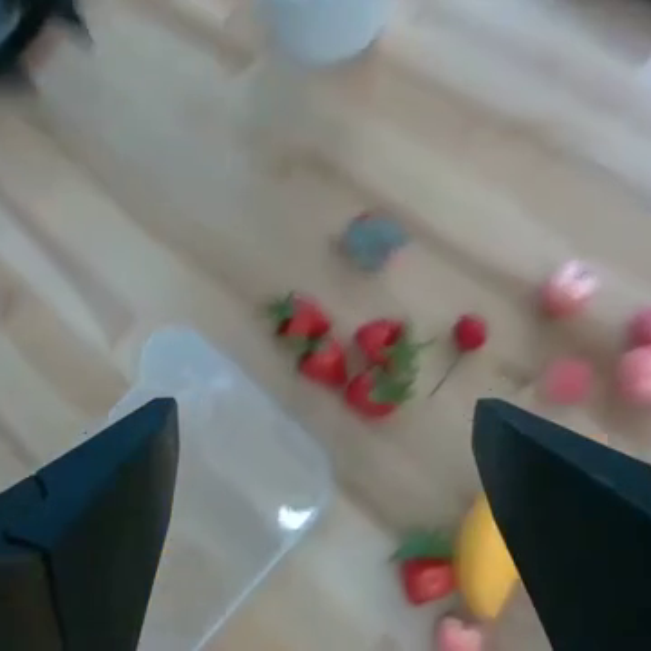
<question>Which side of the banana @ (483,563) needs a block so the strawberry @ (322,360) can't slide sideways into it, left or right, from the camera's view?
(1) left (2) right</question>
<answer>1</answer>
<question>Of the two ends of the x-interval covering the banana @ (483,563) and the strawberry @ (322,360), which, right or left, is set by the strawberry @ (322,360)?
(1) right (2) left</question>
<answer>2</answer>
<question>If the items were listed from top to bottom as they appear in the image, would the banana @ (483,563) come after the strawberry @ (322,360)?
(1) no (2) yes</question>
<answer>2</answer>
